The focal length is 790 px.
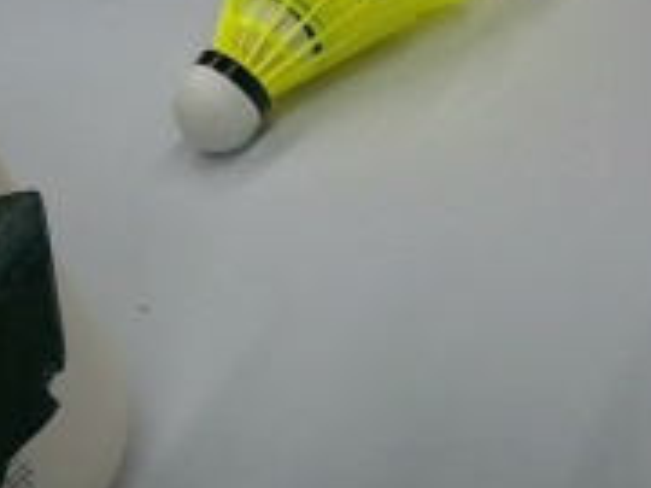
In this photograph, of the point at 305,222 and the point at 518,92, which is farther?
the point at 518,92

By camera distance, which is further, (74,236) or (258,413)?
(74,236)

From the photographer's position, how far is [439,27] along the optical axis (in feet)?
0.89

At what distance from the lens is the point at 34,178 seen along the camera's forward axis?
25.9cm

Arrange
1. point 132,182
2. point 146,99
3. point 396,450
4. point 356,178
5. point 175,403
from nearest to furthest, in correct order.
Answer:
1. point 396,450
2. point 175,403
3. point 356,178
4. point 132,182
5. point 146,99

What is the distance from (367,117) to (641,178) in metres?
0.08

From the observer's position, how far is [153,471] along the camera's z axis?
0.538 feet

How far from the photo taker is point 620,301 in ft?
0.55

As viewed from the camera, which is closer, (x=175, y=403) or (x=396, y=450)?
(x=396, y=450)

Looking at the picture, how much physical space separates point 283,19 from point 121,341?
10.7 cm

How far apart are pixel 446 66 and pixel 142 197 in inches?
4.09

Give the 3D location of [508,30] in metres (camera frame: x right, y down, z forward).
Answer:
(0.061, -0.071, 0.260)

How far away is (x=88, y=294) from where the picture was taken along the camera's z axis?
0.689ft

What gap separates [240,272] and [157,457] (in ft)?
0.18

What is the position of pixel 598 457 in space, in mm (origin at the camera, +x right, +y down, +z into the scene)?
(51, 40, 143)

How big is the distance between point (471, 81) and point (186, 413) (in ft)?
0.44

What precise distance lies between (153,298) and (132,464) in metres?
0.05

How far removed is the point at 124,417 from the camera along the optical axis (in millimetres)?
167

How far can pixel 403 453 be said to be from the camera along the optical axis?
0.503ft

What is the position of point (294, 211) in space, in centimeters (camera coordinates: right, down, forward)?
(-0.8, -0.9, 21.6)

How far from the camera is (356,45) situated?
251 mm

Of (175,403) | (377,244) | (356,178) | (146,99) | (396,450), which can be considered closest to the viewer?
(396,450)

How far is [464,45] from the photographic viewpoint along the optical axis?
0.848ft
